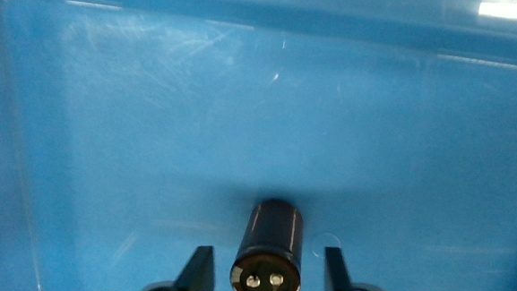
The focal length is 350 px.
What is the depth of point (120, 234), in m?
0.202
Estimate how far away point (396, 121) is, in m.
0.168
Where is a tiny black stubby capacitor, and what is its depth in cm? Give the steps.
Position in the image: (267, 253)
Edge pixels: (237, 252), (301, 254)
Apparent span = sqrt((301 - 237)**2 + (254 - 252)**2) = 64 px
Actual span ~ 2.7 cm
Distance from the camera = focal length * actual span / apparent span = 350 * 2.7 / 64 = 14.8 cm
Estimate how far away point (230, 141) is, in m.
0.177
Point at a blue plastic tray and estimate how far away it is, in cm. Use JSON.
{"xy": [376, 44], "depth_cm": 15.6}
